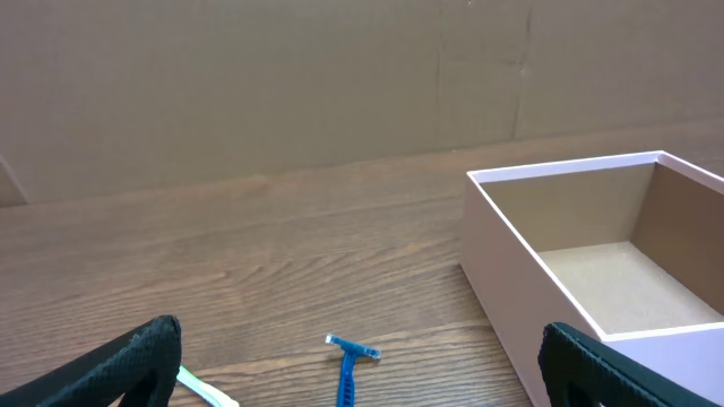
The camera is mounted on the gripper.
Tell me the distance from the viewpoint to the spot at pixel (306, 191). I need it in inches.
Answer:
21.2 inches from the camera.
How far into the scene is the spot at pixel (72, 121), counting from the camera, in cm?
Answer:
Maybe 51.6 centimetres.
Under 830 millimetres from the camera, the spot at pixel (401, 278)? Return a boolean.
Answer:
True
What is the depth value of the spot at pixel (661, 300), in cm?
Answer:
31.2 centimetres, roughly.
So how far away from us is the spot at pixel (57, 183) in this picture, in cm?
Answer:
Around 55.7 centimetres.
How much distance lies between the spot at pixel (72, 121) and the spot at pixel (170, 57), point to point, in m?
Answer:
Around 0.172 metres, point to point.
